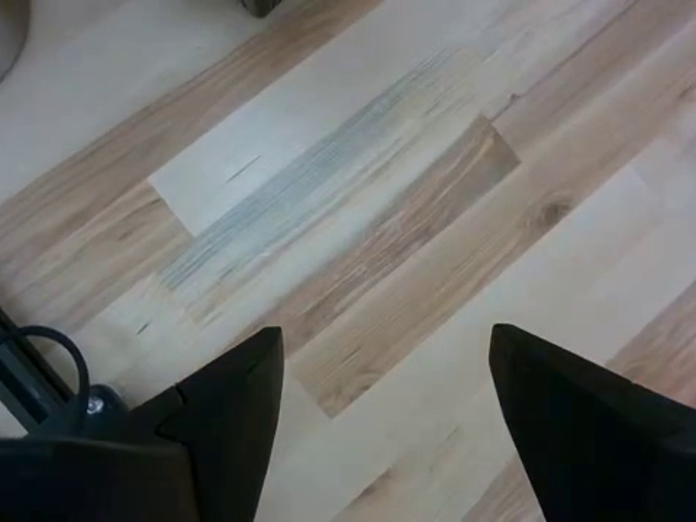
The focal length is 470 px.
I'm wondering how far the spot at pixel column 9, row 289 is from the spot at pixel column 116, row 45.
[A] 79 mm
[B] 151 mm
[C] 41 mm
[B]
Looking at this photo, what's the depth of the spot at pixel column 60, row 150?
[A] 683 mm
[B] 263 mm
[C] 423 mm
[B]
Does the spot at pixel column 9, row 289 lie beyond 100 mm of the camera?
[A] No
[B] Yes
[B]
What's the depth to the spot at pixel column 402, row 170?
[A] 964 mm
[B] 288 mm
[C] 527 mm
[B]
Estimate the camera's range to the spot at pixel column 532, row 245.
[A] 169 mm
[B] 521 mm
[C] 915 mm
[D] 297 mm
[D]
What is the true 3D distance from the spot at pixel column 532, row 245 to the spot at pixel column 434, row 276?
[A] 141 mm
[B] 67 mm
[B]
